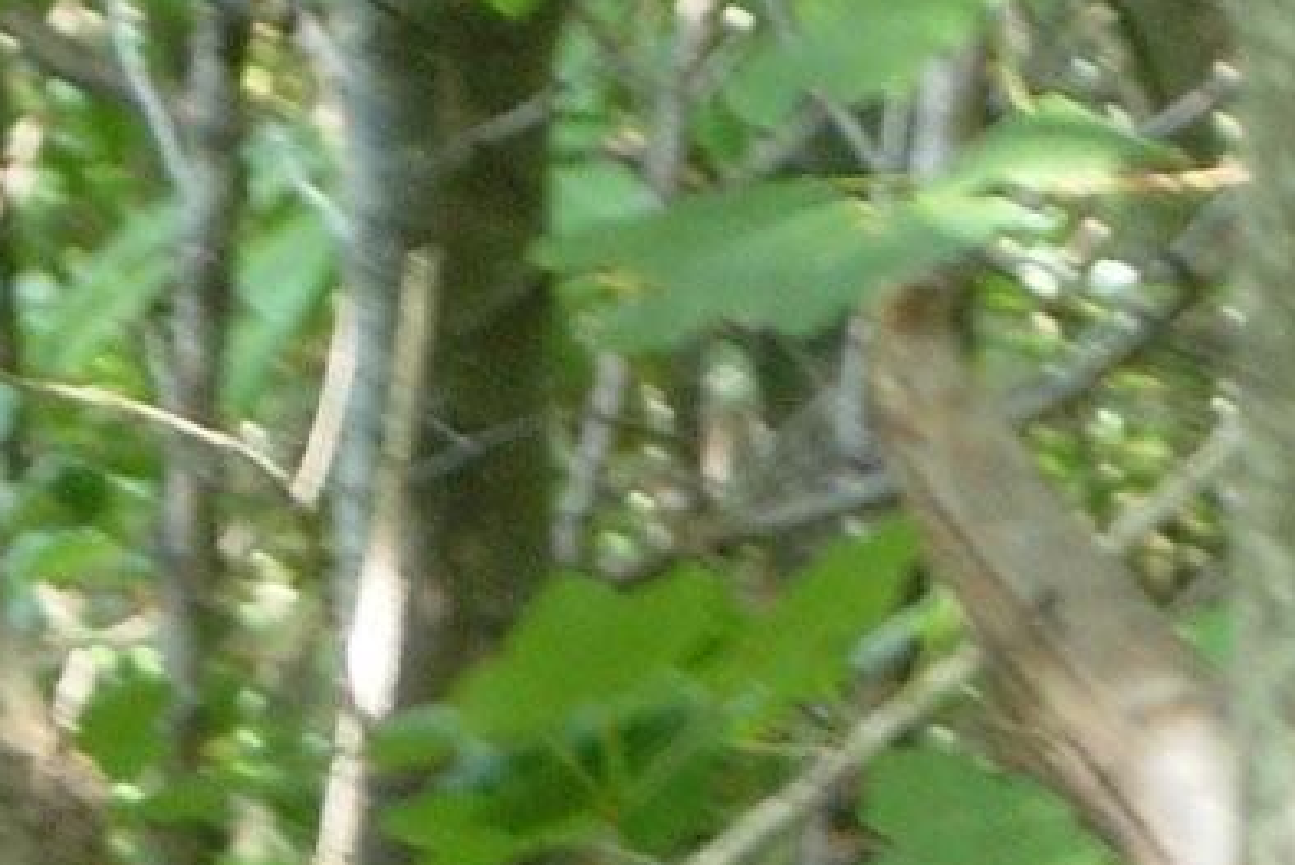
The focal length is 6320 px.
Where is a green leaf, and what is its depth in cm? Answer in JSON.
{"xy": [760, 258], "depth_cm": 149.0}
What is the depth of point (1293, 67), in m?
1.059
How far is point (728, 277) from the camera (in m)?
1.491
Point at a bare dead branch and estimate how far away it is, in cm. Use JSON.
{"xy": [1059, 629], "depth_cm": 120.1}
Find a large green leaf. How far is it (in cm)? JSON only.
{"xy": [889, 4], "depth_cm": 159.4}
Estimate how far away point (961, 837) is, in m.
1.509
